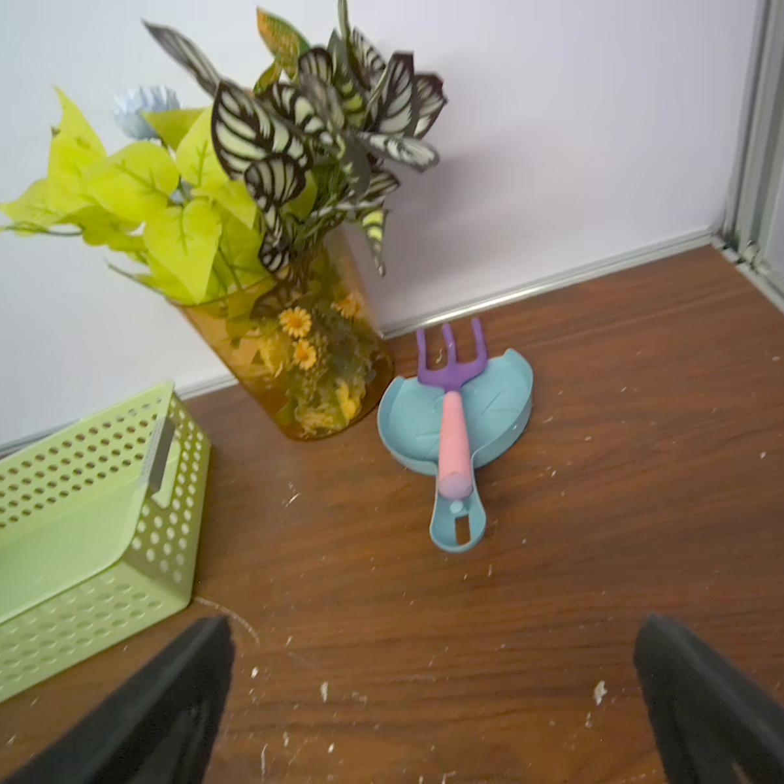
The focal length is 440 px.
In gripper-forward terms, how far away is the light green storage box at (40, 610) from the tips?
=> That'd be 15.0 centimetres.
Is the round blue dish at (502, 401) sitting left or right of the fingertips?
=> From what I can see, right.
To get my fingers lined up with the light green storage box, which way and how far do I move sideways?
=> I'd say 27.1 centimetres left.
find the forward offset of the round blue dish from the fingertips along the gripper's axis
=> The round blue dish is 29.0 centimetres ahead.
